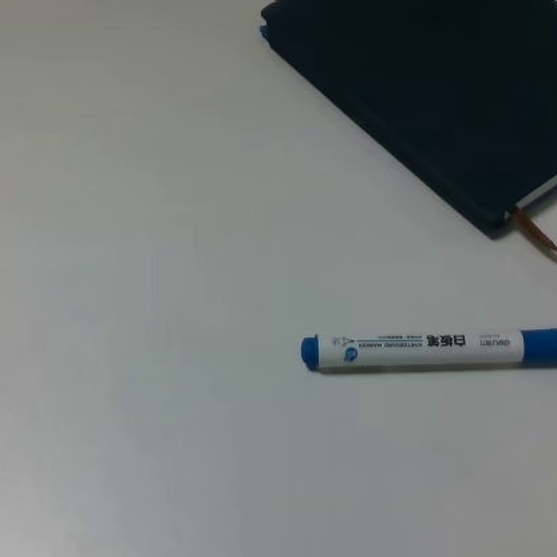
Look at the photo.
**Question:** To slide the notebook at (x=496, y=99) toward the centre of the photo, which side of it should you push on, right or left?
**Answer:** right

**Question:** Would the notebook get closer to the centre if the camera's view shifted left?
**Answer:** no

